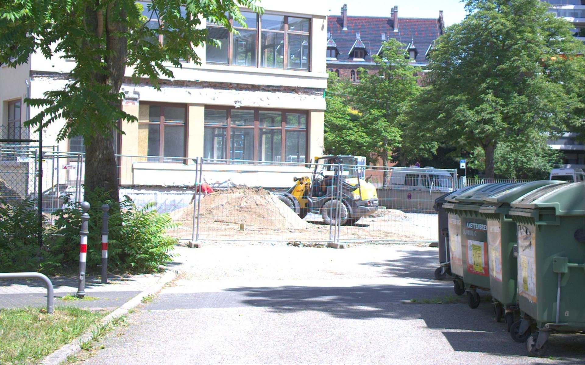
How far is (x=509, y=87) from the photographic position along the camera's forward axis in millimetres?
54962

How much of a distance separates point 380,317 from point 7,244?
19.8 ft

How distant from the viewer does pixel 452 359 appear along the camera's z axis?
28.0ft

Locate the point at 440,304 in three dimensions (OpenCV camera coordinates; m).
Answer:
(1.83, 1.53, 12.76)

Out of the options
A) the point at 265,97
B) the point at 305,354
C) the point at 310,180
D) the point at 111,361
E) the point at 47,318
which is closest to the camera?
the point at 111,361

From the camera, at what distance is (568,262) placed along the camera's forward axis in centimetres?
838

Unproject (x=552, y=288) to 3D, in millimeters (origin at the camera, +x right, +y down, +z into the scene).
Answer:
(2126, 886, 8475)

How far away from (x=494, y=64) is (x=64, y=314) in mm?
49587

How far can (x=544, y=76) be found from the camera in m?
54.1

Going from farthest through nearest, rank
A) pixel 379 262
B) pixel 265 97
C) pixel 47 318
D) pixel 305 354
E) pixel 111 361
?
pixel 265 97, pixel 379 262, pixel 47 318, pixel 305 354, pixel 111 361

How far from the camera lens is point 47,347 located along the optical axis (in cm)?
834

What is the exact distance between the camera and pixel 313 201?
3758cm

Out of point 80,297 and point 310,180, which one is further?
point 310,180

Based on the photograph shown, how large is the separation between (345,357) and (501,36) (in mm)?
47540

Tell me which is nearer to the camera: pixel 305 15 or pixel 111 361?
pixel 111 361

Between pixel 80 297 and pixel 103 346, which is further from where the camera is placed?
pixel 80 297

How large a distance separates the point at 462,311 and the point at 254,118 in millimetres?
33619

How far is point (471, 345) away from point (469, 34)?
45.8 metres

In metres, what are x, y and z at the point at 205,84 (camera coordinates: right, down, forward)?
(-3.58, -3.97, 44.11)

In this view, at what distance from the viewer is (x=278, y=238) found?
1067 inches

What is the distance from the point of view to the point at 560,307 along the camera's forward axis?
27.7 ft

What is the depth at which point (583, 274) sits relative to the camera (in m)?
8.44

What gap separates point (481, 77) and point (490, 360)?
1882 inches
